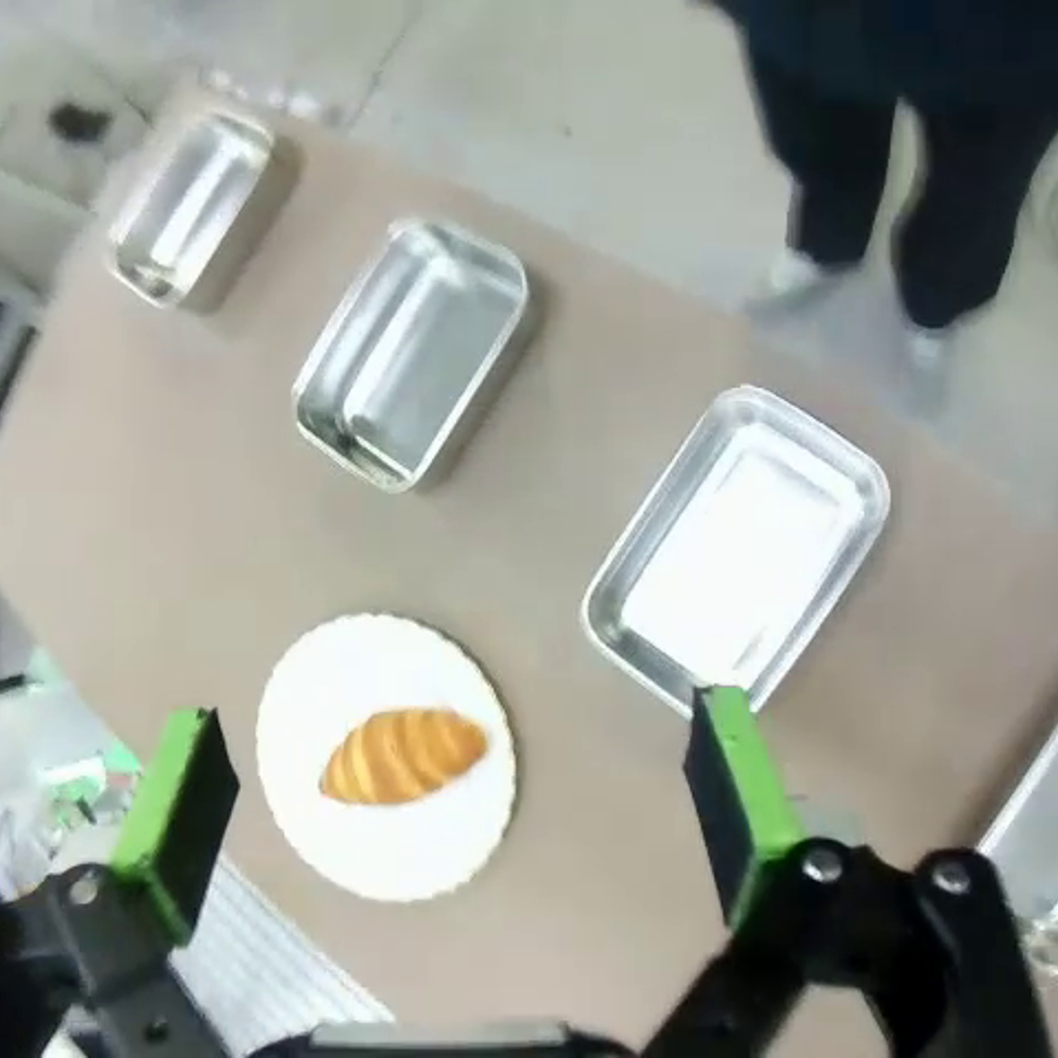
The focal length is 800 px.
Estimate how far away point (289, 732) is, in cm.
54.8
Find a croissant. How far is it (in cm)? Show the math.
Pixel: (406, 757)
Opposite edges: (405, 706), (405, 803)
Size in the image = 803 - 706 = 97 px
Physical size: about 6.4 cm
Distance from the camera = focal length * physical size / size in the image = 800 * 6.4 / 97 = 52.8 cm
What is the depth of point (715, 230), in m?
1.249
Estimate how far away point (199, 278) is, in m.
0.593
